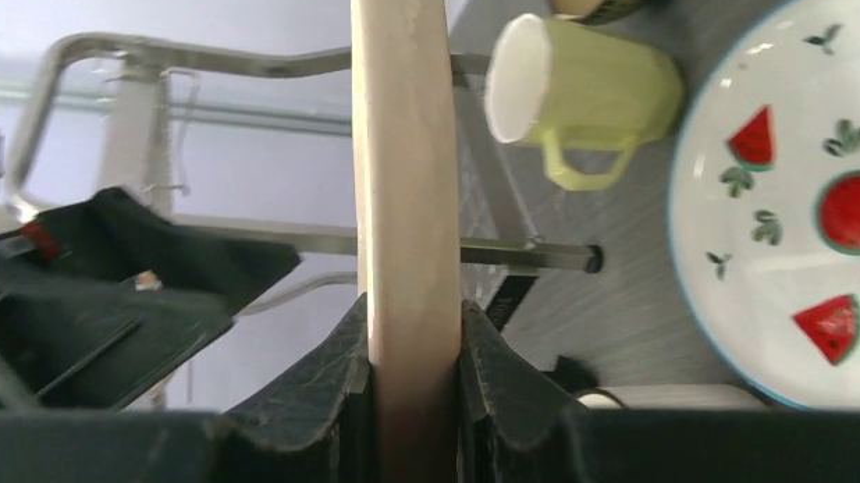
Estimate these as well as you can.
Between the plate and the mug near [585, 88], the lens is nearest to the plate.
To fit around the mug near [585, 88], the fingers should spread 12.5 cm.
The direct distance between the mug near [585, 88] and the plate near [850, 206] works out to 15.0 cm.
